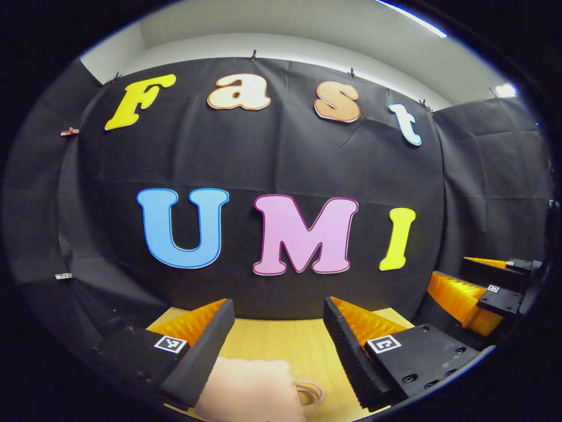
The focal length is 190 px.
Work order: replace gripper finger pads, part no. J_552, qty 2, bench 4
Operator: What's the range from the camera to the black cloth wall @ 280,163, in centimetres?
Robot: Around 52.5 cm.
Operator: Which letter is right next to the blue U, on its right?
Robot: The pink M is just to the right of the blue U.
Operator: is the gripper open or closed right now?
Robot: It's open, with a clear gap between the two fingers.
Operator: How far apart, point to point, are the spot at pixel 372,201 and the black cloth wall @ 280,163, in centimetres?
Robot: Around 32.6 cm.
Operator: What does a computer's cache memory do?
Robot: It keeps frequently used data close to the processor so it can be fetched faster.
Operator: 30 cm — is the spot at pixel 131,257 closer than that to the camera?
Robot: No.
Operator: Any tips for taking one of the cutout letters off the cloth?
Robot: Hold it by its edge and peel it away slowly so neither the letter nor the cloth gets pulled out of shape.
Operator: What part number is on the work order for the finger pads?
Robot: The part number is J_552.
